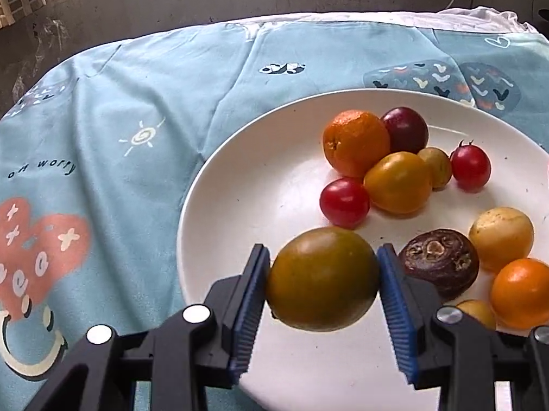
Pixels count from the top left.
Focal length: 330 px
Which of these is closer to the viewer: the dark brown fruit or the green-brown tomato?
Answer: The green-brown tomato
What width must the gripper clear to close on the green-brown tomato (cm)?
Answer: 3.7 cm
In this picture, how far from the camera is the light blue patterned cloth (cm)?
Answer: 25.3 cm
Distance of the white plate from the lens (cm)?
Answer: 20.7 cm
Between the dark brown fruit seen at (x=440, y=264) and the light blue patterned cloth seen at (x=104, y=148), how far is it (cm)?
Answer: 27.9 cm
